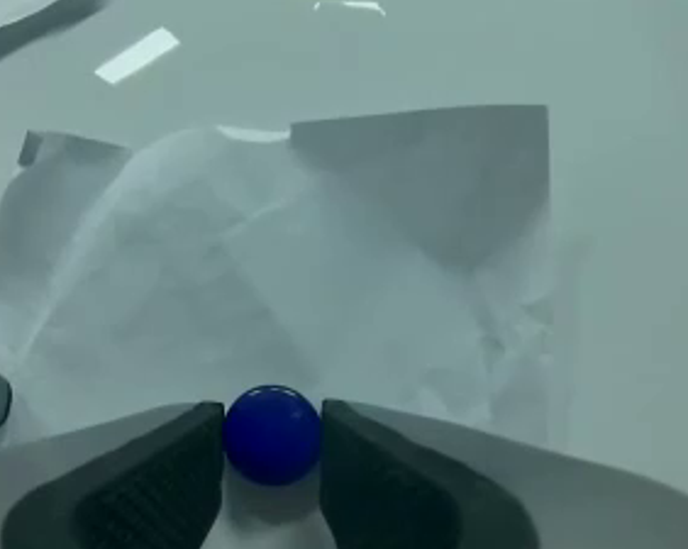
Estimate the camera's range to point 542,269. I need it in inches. 4.5 inches.
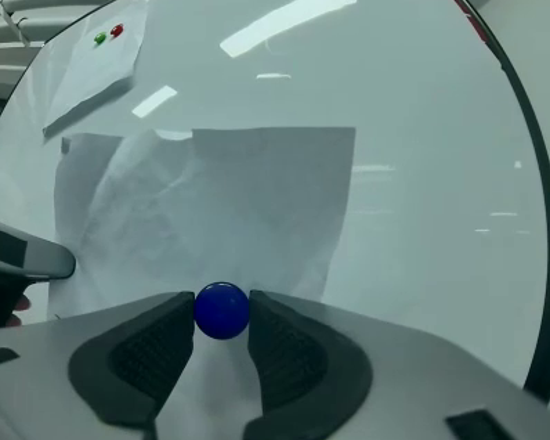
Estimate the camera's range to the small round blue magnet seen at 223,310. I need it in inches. 4.2 inches.
